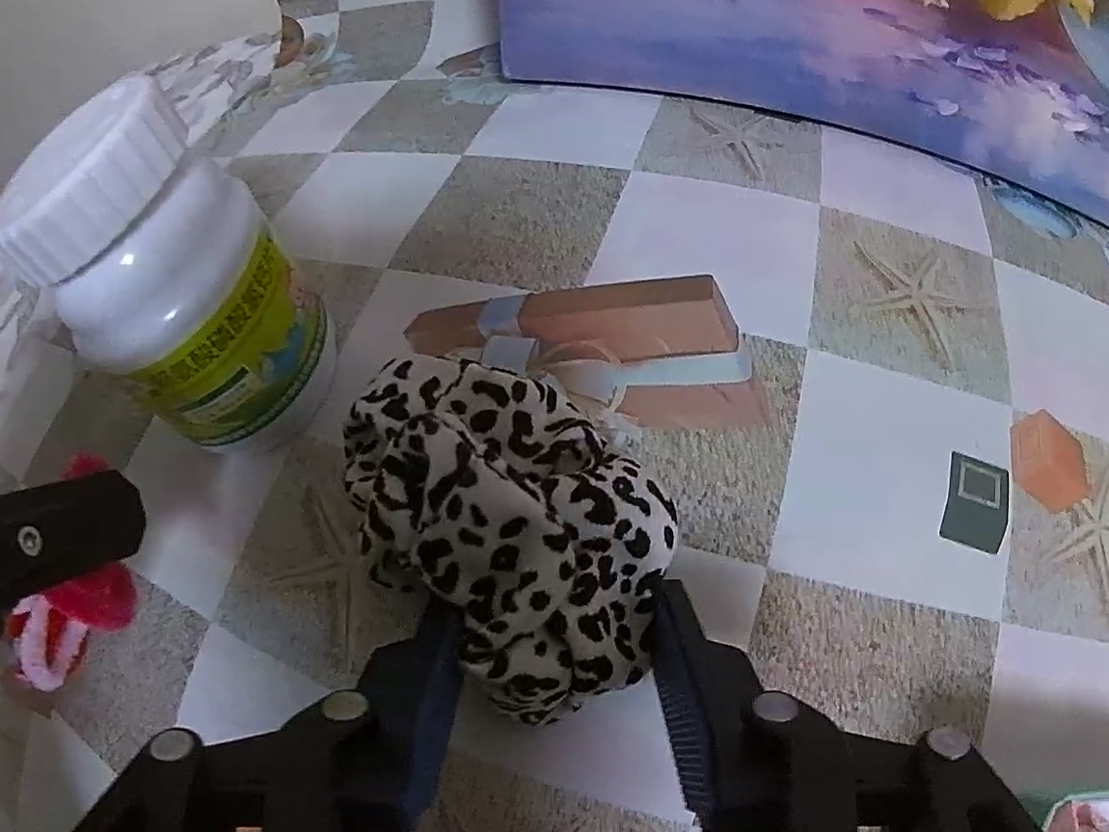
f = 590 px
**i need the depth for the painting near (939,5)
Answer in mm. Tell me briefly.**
Maybe 137 mm.

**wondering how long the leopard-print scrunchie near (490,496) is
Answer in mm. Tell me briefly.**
I make the leopard-print scrunchie near (490,496) about 83 mm.

